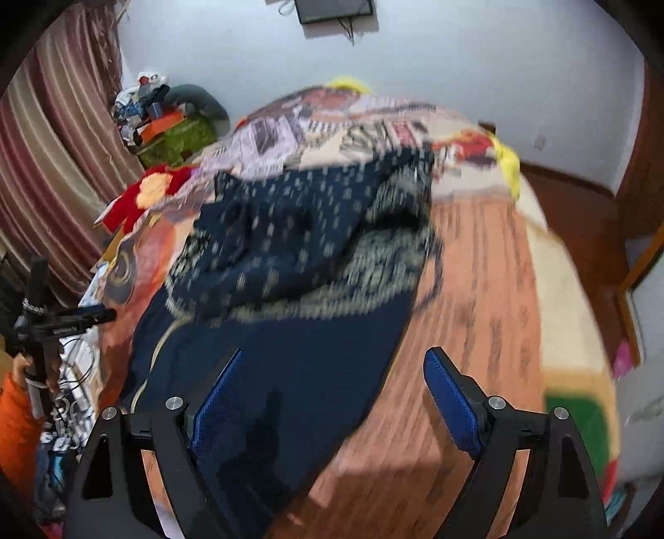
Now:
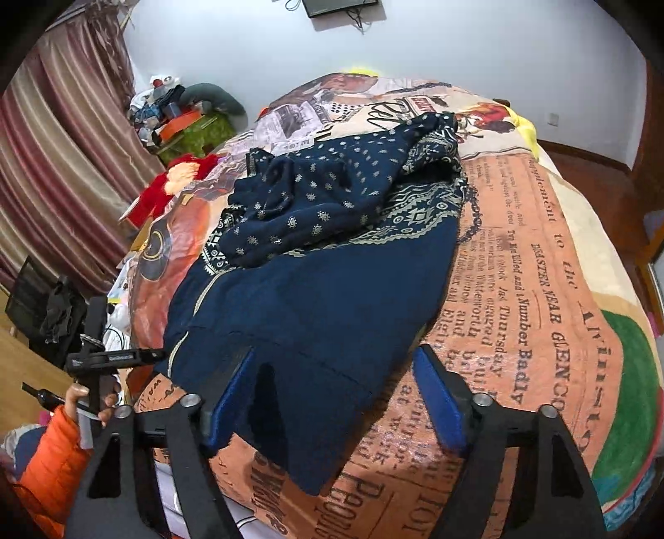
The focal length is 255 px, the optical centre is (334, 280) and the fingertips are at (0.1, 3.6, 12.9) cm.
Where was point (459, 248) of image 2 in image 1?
[411, 321]
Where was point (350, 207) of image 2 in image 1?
[303, 263]
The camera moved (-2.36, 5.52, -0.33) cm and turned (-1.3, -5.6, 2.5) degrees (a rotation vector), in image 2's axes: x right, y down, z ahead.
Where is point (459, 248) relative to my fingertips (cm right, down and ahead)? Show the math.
Same point in image 1: (411, 321)
Lens distortion: too large to triangulate
Depth ~ 20.4 cm
Right of the camera ~ 11.0 cm
Down from the camera ~ -2.8 cm
From the fingertips = (right, down, depth) - fingertips = (11.0, -2.8, 20.4) - (0.1, 3.6, 12.9) = (10.9, -6.4, 7.5) cm
Between the fingers? no
